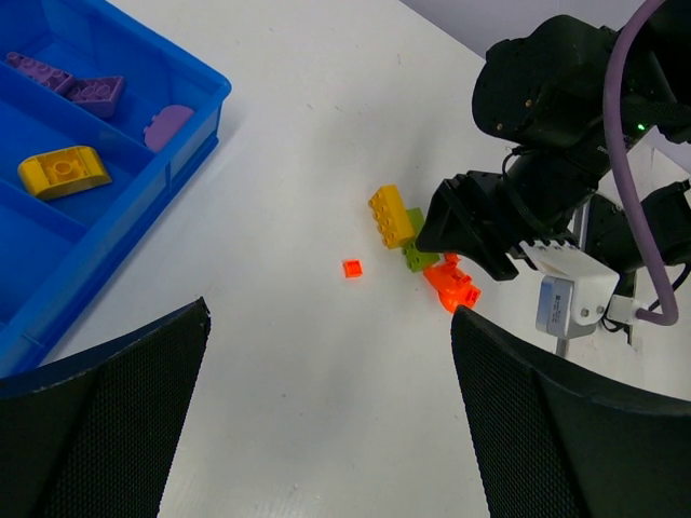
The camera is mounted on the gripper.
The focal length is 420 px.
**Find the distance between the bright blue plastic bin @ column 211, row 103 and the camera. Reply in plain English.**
The range from the camera to the bright blue plastic bin @ column 211, row 103 is 0.357 metres.

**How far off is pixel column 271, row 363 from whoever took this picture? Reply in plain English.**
Along the camera's viewing axis, pixel column 271, row 363 is 0.381 metres out.

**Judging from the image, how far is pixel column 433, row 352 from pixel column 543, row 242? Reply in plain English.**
The distance of pixel column 433, row 352 from pixel column 543, row 242 is about 0.177 metres.

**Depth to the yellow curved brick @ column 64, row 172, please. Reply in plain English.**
Seen from the camera, the yellow curved brick @ column 64, row 172 lies at a depth of 0.359 metres.

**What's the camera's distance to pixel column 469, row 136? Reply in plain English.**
From where the picture was taken, pixel column 469, row 136 is about 0.591 metres away.

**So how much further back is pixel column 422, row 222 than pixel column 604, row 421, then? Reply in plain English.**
The range offset of pixel column 422, row 222 beyond pixel column 604, row 421 is 0.401 metres.

